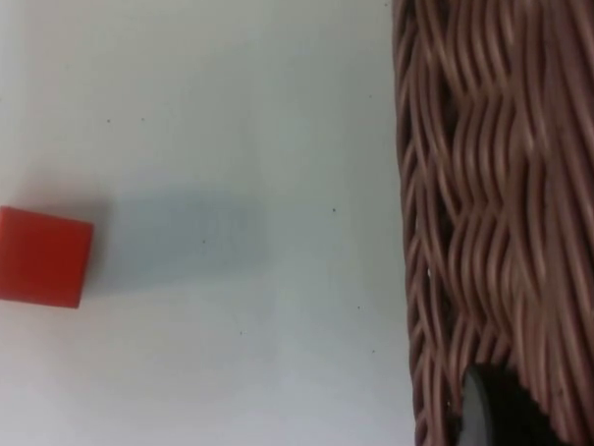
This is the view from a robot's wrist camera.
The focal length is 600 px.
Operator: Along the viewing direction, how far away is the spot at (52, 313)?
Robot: 0.228 metres.
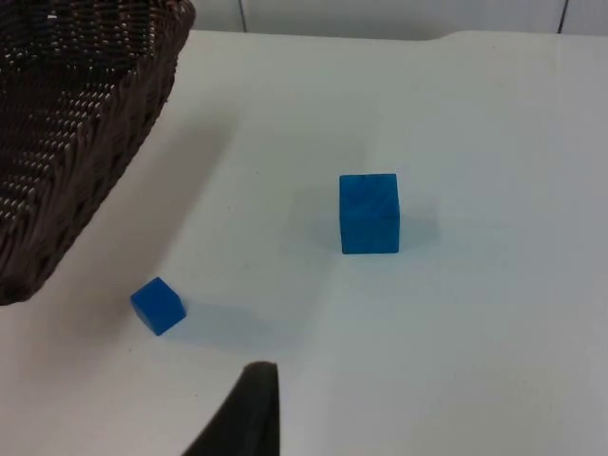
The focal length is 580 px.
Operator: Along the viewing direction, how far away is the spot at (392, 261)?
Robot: 0.498 metres.
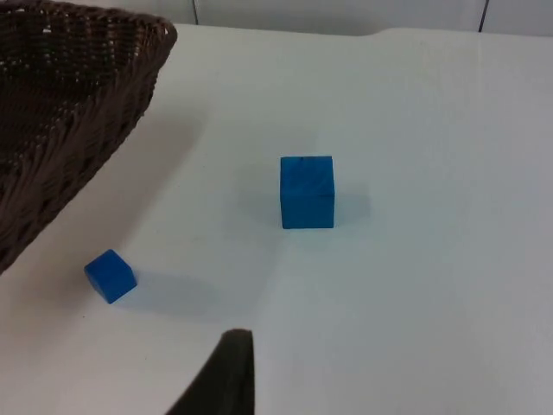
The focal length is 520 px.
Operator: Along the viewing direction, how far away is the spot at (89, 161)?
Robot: 0.394 metres.
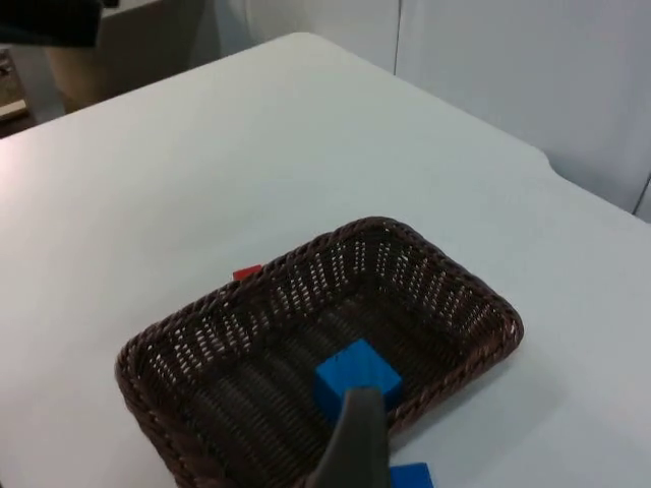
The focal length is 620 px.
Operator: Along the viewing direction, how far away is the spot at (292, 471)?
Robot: 0.479 metres.
